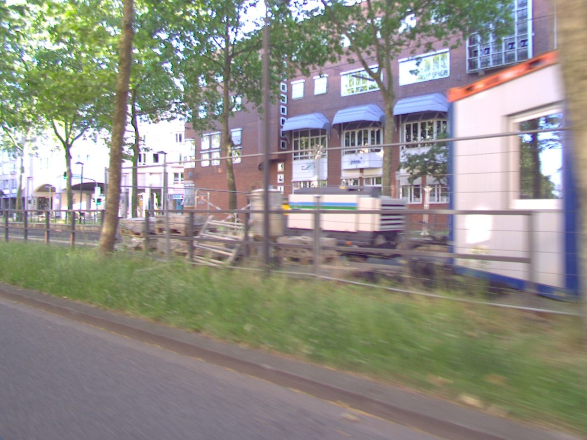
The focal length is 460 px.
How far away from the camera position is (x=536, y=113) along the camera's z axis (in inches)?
210

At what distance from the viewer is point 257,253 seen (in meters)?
8.30

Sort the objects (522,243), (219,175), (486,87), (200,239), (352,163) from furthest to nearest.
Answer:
(219,175)
(352,163)
(200,239)
(486,87)
(522,243)

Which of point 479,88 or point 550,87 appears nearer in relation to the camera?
point 550,87

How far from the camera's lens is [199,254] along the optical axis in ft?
29.9

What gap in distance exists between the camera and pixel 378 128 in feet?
123

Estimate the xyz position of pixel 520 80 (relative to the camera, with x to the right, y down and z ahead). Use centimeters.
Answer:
(284, -169, 546)

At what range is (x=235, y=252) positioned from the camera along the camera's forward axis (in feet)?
29.1

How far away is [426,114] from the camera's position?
104 ft

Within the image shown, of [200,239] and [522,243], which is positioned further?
[200,239]

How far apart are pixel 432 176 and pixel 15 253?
2672cm

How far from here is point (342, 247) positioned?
6317mm

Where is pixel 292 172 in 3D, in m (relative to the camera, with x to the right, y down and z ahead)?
(-0.05, -4.13, 41.26)

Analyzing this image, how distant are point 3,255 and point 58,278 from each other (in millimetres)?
3466

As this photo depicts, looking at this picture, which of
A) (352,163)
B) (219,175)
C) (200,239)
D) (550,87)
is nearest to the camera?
(550,87)

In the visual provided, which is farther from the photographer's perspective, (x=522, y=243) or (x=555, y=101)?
(x=522, y=243)

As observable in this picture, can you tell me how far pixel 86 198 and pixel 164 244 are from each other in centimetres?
6954

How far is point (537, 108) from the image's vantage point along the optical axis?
522 centimetres

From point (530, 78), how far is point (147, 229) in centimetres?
883

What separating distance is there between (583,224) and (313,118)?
3428 cm

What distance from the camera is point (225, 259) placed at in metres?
8.30

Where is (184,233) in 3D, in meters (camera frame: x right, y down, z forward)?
(-2.22, 0.26, 9.91)

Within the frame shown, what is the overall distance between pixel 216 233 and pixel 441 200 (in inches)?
1006
